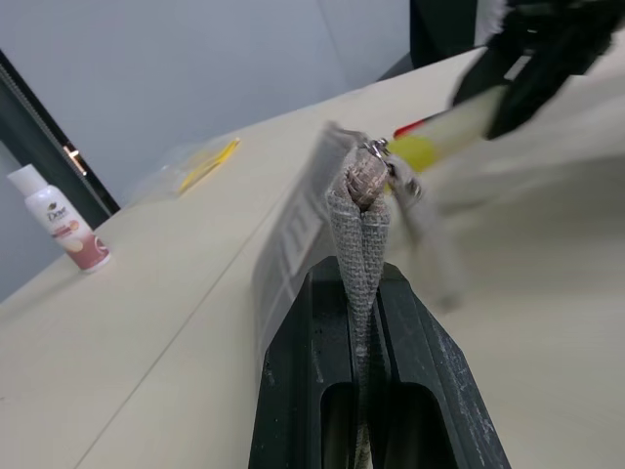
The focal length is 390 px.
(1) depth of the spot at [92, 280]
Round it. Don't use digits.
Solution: Nineteen inches
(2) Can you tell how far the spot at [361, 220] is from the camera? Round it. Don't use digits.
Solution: Three inches
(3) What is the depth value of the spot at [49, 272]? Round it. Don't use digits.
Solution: Twenty-three inches
